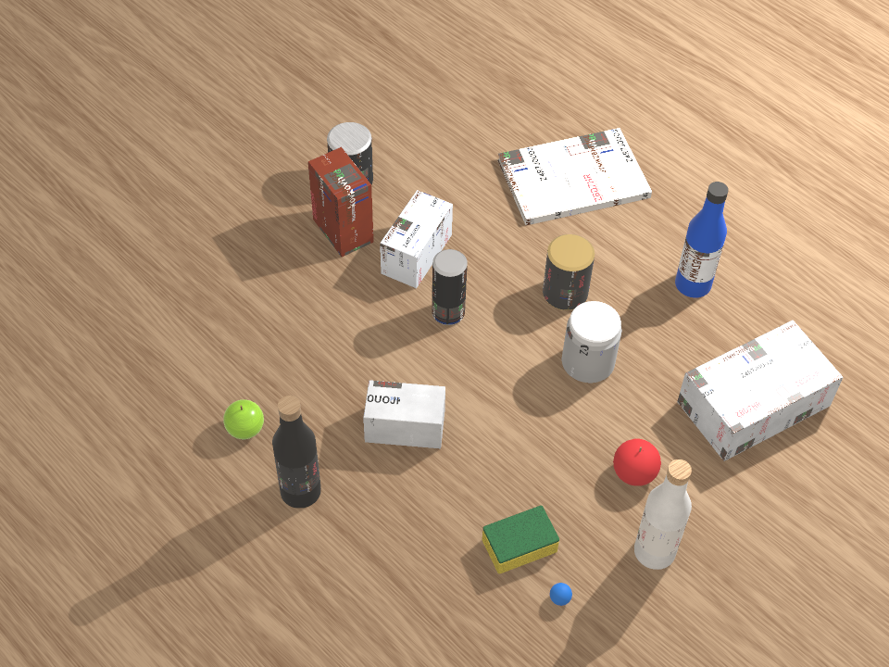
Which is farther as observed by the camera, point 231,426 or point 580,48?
point 580,48

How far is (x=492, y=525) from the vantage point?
196.3cm

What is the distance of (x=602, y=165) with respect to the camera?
2.40 m

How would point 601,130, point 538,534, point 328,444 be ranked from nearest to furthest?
point 538,534
point 328,444
point 601,130

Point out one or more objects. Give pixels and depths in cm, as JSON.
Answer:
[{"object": "can", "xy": [568, 271], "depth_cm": 215.1}, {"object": "sponge", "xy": [520, 539], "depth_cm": 195.1}]

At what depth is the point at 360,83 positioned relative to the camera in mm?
2528

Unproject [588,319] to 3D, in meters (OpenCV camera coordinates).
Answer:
(0.217, -0.022, 2.088)

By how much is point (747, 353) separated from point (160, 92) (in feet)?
3.78

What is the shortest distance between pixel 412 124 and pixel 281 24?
0.36 metres

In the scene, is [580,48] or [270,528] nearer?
[270,528]

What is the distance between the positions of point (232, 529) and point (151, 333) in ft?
1.25

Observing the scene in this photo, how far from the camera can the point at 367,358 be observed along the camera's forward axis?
7.137ft

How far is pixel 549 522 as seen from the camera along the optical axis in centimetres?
196.8

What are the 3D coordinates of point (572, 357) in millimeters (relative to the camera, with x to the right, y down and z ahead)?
(195, 36, 2115)

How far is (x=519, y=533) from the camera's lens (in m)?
1.96

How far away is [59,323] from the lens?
2.20 meters

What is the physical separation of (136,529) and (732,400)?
886mm

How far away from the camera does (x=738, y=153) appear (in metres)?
2.44
